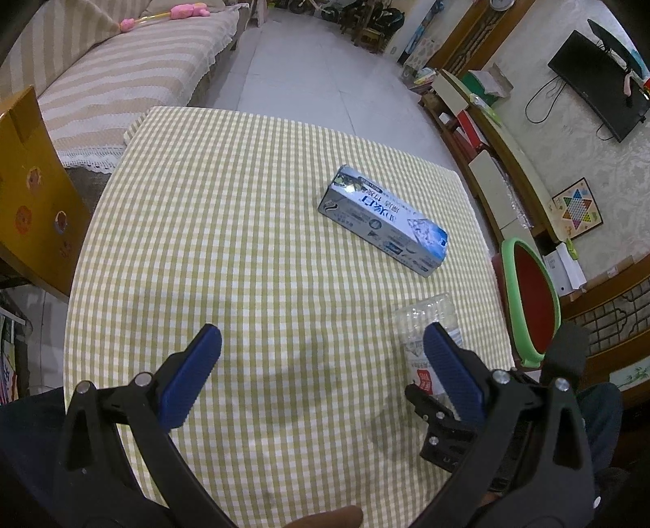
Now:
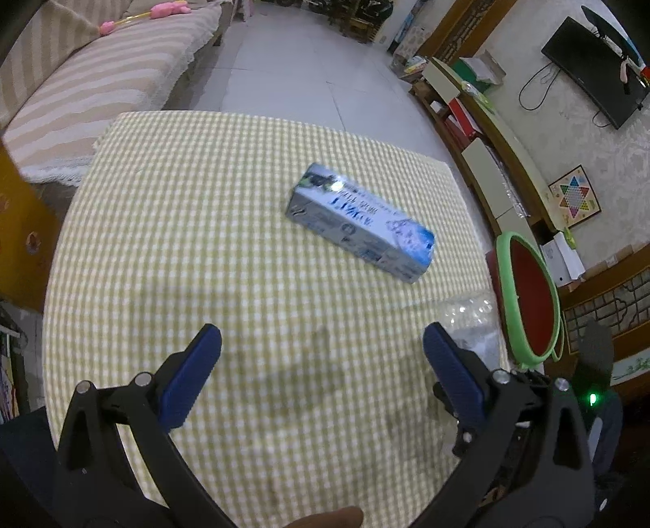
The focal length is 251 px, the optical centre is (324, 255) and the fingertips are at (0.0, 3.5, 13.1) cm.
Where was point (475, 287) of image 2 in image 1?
[482, 286]
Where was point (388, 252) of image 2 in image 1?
[409, 246]
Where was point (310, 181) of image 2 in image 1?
[343, 180]
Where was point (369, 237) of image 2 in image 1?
[393, 232]
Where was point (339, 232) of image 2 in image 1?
[366, 226]
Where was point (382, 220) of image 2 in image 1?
[404, 218]
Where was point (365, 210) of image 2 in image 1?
[389, 208]
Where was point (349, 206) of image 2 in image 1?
[376, 204]
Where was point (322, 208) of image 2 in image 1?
[354, 205]
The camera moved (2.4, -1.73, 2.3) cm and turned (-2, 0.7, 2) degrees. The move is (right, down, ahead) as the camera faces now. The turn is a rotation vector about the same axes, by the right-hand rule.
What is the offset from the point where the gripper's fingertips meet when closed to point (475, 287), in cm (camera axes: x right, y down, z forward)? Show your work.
Same point in image 1: (482, 286)
Lens distortion: too large to triangulate
Estimated depth ≈ 29.0 cm
Right of the camera ≈ 20.3 cm
Down from the camera ≈ 4.3 cm
Offset = (right, down, depth) - fingertips = (20.3, 4.3, 29.0) - (0.0, 3.5, 13.1) = (20.3, 0.8, 15.9) cm
Between the fingers? no
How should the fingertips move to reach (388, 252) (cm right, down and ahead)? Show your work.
Same point in image 1: (409, 246)
Lens distortion: too large to triangulate
Estimated depth ≈ 22.0 cm
Right of the camera ≈ 5.8 cm
Down from the camera ≈ -0.2 cm
Offset = (right, down, depth) - fingertips = (5.8, -0.2, 22.0) - (0.0, 3.5, 13.1) = (5.8, -3.7, 8.9) cm
Between the fingers? no
